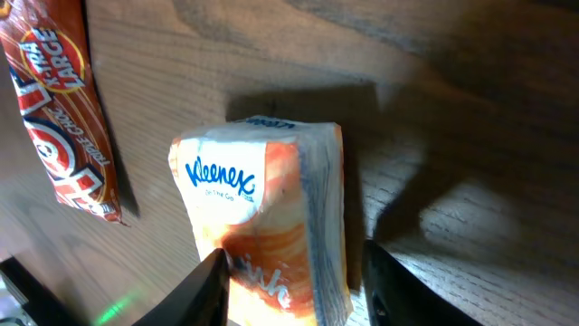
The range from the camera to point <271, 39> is 10 cm.
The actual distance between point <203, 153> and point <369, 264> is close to 6 cm.
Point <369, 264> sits 8 cm from the camera.
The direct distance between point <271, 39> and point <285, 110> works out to 2 cm.
